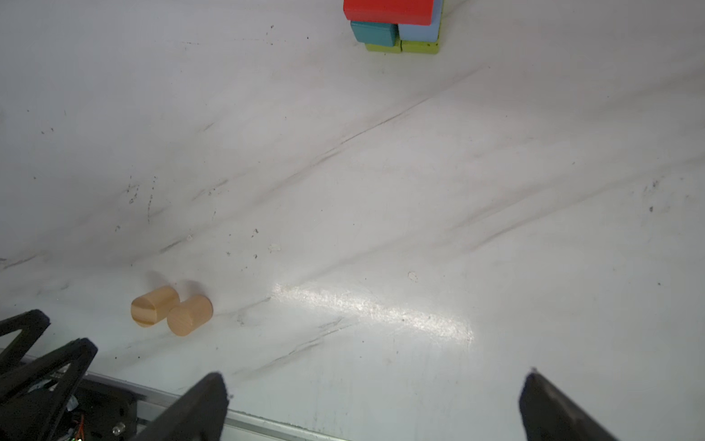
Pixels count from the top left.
Give me the range from the camera to point 604,143. Answer in inches. Digits only.
9.1

depth check: point 146,266 beyond point 282,23? Reply YES or NO.
YES.

Camera distance of point 377,399? Answer in inches. Digits only.
12.0

